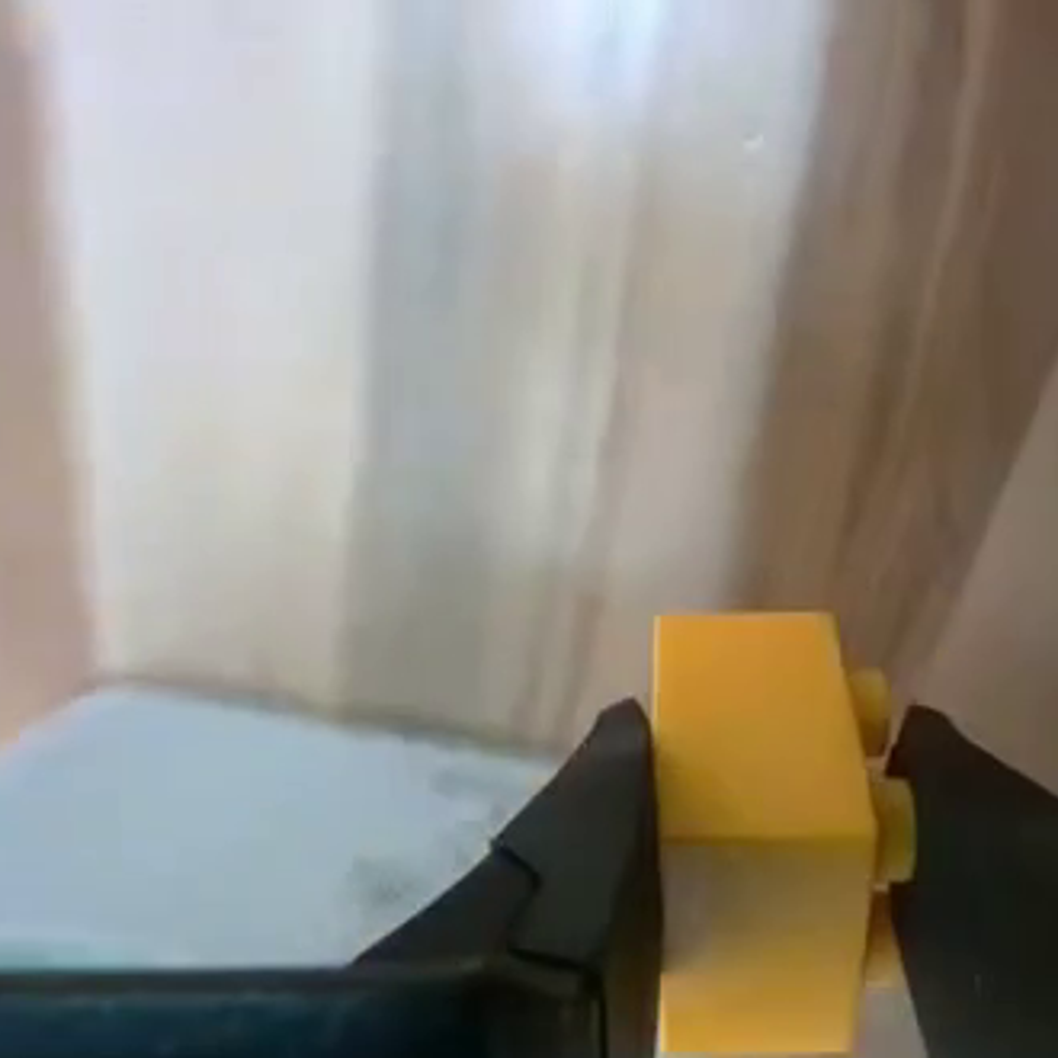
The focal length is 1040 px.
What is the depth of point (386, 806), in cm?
15.4
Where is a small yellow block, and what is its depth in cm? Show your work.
Location: (764, 790)
Edge pixels: (767, 613), (767, 1053)
Size in pixels = 1053 − 613 = 440 px
Real size ≈ 4.3 cm
Depth = focal length × real size ÷ size in pixels = 1040 × 4.3 ÷ 440 = 10.2 cm
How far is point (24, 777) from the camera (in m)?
0.15
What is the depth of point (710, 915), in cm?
9.3
